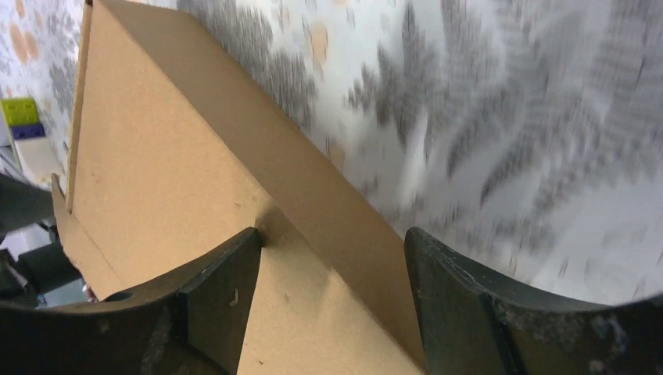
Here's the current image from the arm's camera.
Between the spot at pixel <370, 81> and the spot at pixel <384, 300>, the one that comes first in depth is the spot at pixel <384, 300>.
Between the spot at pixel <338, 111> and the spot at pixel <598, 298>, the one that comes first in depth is the spot at pixel <598, 298>.
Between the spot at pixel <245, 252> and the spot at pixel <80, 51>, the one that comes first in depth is the spot at pixel <245, 252>.
